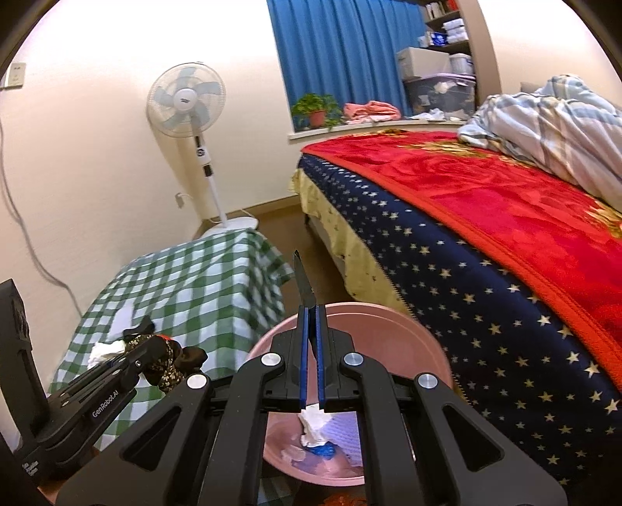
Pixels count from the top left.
The camera is separated from point (270, 133) by 140.1 cm.
The camera is separated from point (144, 230) by 81.5 cm.
The camera is separated from point (449, 272) by 21.0 cm.
The camera is separated from point (301, 84) by 177.5 cm.
